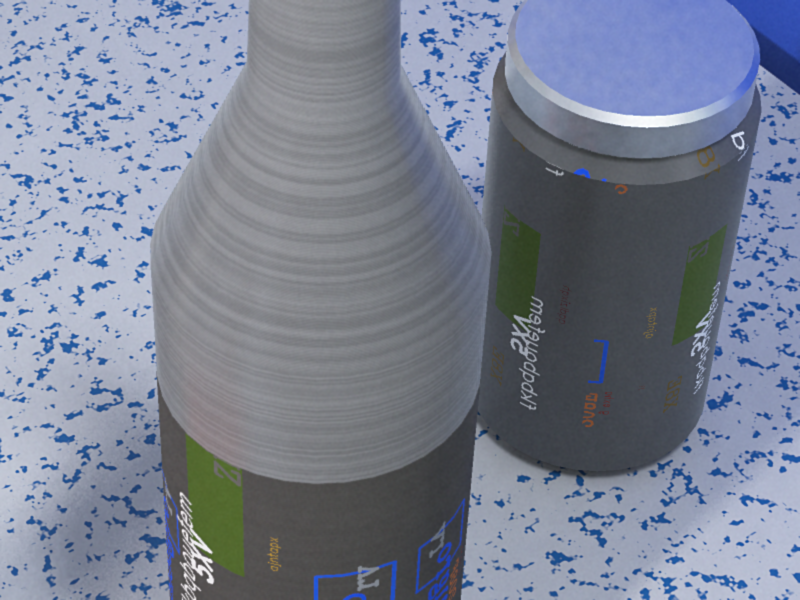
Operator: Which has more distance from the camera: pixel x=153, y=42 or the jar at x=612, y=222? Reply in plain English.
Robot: pixel x=153, y=42
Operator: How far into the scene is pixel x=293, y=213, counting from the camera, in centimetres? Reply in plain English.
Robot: Looks like 46.2 cm.
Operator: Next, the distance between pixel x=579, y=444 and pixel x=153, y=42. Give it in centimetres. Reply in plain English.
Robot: Roughly 25.8 cm.
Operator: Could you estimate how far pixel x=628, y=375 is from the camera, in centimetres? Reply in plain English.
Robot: It's 66.6 cm away.
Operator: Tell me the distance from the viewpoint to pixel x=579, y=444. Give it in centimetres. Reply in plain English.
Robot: Depth: 68.8 cm.
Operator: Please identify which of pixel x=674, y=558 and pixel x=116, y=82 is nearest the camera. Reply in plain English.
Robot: That's pixel x=674, y=558.
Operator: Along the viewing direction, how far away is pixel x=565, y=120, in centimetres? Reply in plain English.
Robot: Estimated at 60.8 cm.
